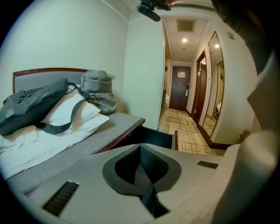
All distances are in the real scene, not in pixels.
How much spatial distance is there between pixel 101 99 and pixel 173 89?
3.099 meters

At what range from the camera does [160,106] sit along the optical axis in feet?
2.997

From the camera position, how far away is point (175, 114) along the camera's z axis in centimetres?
211.6

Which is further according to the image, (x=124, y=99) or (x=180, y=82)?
(x=180, y=82)

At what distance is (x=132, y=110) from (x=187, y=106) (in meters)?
2.687

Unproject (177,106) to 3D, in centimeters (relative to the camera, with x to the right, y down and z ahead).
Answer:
(183.0, -23.9, 283.1)

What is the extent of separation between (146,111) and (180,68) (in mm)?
2924

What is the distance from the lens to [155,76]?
32.75 inches

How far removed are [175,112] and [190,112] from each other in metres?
0.573

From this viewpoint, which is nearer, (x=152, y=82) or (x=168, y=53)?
(x=152, y=82)

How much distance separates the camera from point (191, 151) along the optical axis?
2.182 feet

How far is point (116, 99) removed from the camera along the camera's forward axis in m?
1.010

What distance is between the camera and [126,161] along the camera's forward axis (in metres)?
0.068

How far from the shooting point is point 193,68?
1812mm

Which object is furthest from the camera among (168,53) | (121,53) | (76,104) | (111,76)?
(168,53)

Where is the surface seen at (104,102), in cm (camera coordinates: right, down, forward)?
(-25.5, -7.0, 48.0)

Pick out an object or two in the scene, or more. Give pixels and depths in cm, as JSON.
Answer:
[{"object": "drawer", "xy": [153, 136], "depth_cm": 49.7}, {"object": "grey backpack", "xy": [98, 89], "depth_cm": 41.8}]

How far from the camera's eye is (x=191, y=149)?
2.281 feet
